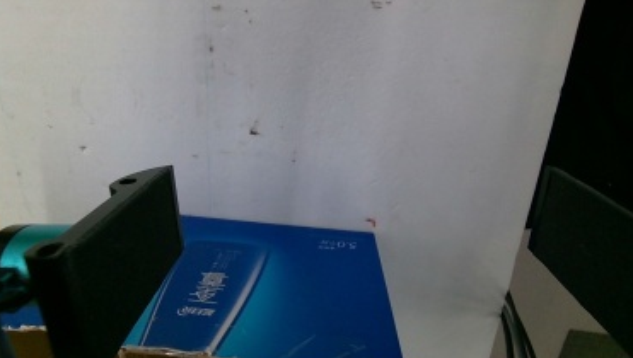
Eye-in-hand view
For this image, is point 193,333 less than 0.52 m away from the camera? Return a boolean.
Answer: True
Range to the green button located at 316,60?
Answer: This photo doesn't show any green button.
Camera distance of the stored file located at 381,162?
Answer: I can't see the stored file here.
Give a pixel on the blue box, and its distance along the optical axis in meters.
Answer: 287,295, 0.250 m
